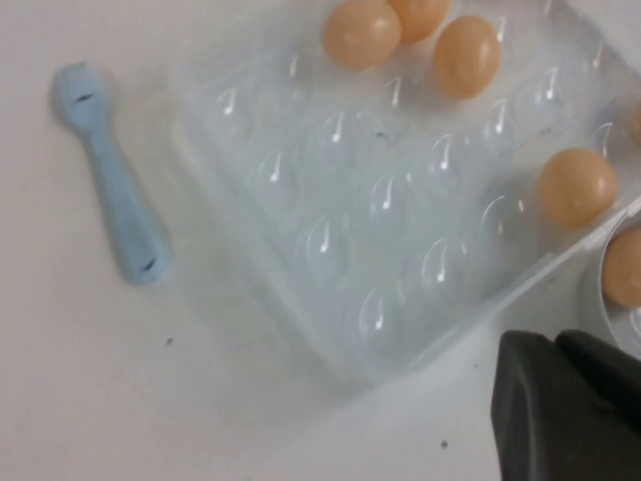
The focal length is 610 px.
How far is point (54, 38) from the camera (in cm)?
42.4
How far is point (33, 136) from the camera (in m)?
0.39
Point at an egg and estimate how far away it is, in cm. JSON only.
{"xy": [577, 189], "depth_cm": 35.9}
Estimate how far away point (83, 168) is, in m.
0.39
